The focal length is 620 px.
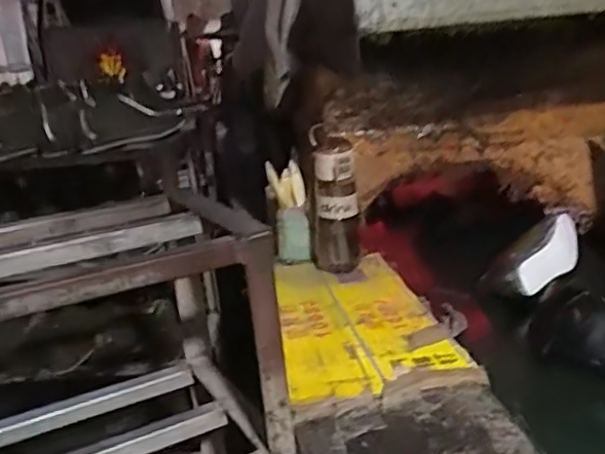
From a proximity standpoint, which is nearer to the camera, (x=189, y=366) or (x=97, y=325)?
(x=189, y=366)

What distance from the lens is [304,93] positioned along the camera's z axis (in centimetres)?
110.1

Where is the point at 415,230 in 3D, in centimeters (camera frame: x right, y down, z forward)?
(26.0, 0.8, 142.5)

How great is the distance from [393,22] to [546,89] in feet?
1.552

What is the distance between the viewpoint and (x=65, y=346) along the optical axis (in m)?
1.226

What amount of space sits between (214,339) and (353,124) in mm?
574

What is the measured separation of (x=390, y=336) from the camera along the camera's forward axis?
80.7 cm

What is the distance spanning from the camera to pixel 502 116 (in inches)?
43.07

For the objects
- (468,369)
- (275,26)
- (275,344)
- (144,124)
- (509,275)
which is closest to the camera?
(275,344)

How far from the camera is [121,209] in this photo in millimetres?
639

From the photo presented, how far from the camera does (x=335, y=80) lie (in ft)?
3.416

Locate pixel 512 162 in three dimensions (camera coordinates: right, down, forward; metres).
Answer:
(0.378, -0.116, 1.118)

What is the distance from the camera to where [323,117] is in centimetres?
105.3

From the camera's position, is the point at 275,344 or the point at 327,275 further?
the point at 327,275

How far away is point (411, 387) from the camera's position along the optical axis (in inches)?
27.42

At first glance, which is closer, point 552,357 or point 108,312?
point 552,357

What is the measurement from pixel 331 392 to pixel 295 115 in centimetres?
62.9

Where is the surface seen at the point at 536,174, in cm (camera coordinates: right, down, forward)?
(42.9, -9.7, 113.5)

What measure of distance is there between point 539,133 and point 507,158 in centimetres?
7.1

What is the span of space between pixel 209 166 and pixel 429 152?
3.000 feet

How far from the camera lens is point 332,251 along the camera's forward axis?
1117 millimetres

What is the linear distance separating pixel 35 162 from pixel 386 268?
683 mm

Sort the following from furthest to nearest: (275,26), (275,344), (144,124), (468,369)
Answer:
(144,124) → (275,26) → (468,369) → (275,344)
